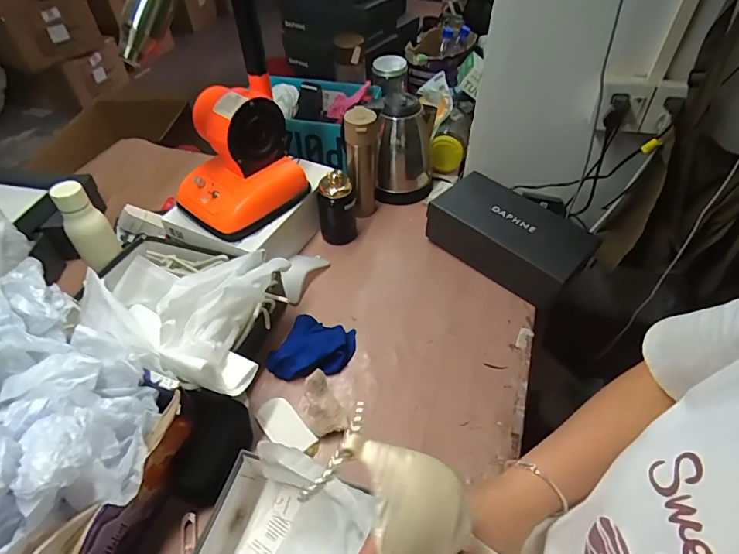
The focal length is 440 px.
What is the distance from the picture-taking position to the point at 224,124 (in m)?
0.726

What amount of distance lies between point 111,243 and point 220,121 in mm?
299

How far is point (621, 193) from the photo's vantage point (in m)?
0.874

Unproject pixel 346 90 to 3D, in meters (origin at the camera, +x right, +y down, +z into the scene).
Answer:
(-0.060, -0.481, 1.130)

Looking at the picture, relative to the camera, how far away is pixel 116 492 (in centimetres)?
46.7

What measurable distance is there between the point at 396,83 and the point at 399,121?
30.5cm

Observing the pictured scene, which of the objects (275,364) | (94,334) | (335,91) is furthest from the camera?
(335,91)

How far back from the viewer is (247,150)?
0.768 metres

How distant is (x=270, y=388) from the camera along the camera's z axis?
0.740 m

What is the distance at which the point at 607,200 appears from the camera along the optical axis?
896mm

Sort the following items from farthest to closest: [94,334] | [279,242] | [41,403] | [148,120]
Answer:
[148,120] > [279,242] > [94,334] > [41,403]

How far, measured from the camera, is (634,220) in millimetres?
893

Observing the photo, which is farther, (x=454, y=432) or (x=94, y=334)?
(x=454, y=432)

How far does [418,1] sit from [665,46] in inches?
47.43

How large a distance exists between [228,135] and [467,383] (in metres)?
0.572

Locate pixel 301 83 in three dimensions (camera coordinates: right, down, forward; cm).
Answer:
(-17.4, -49.6, 112.3)

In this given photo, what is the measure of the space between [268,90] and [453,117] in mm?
550

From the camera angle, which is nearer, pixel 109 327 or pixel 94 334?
pixel 94 334

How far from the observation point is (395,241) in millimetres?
962

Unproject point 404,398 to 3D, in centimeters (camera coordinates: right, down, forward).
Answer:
(5.7, 19.8, 71.3)

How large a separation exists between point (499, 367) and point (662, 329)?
1.298 feet

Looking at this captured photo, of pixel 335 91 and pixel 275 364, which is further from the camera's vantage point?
pixel 335 91

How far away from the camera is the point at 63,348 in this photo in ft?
1.842
